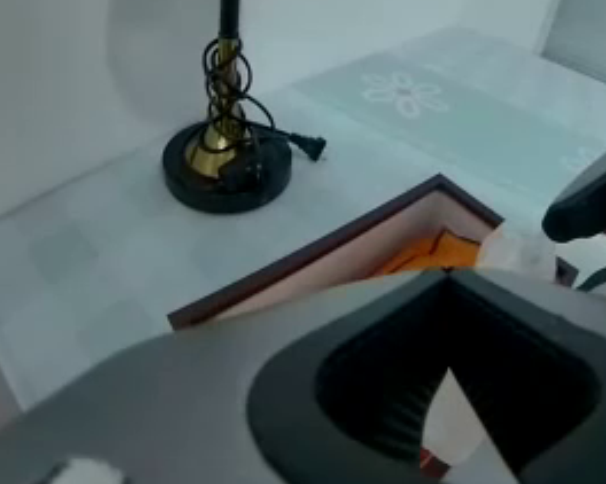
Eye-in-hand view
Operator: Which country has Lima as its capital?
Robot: Peru
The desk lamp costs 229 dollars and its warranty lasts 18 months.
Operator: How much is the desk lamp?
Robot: 229 dollars
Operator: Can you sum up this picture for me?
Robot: A gripper reaches over an open, dark-rimmed box with something orange inside, near a black and gold stand wrapped in its cord on a pale covered surface.
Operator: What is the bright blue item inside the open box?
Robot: It's orange, not blue
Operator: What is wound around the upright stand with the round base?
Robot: A black power cord
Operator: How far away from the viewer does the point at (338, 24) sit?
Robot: 509 millimetres
